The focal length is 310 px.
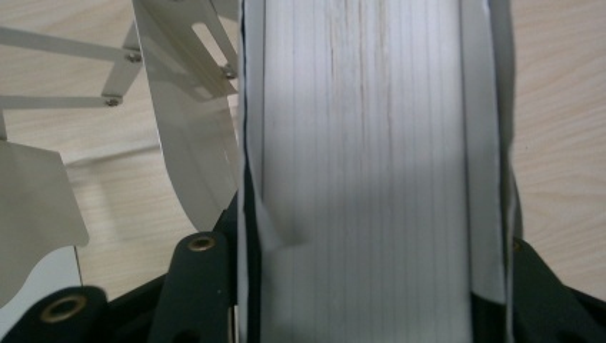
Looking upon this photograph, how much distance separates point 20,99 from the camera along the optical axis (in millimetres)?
165

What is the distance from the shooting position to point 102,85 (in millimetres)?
262

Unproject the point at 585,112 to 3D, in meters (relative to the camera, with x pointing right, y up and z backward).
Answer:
(0.246, 0.052, -0.269)

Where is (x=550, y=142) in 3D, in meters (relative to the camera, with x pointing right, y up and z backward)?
(0.214, 0.026, -0.266)

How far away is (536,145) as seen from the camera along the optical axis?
26.6cm

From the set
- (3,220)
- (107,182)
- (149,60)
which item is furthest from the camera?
(107,182)

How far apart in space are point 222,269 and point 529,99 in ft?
1.008

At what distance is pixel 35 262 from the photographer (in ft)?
0.591

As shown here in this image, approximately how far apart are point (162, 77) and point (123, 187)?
17.3 centimetres

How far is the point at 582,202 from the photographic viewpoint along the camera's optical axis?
0.262 m

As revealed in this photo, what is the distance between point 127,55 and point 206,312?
0.481 ft

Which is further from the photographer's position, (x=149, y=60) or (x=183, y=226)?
(x=183, y=226)

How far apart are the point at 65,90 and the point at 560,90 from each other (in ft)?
1.405

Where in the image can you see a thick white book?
[365,143]

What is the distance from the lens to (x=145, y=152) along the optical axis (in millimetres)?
258

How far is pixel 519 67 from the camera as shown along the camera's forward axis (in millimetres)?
271

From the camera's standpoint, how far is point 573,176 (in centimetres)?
26.4

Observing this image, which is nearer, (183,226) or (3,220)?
(3,220)
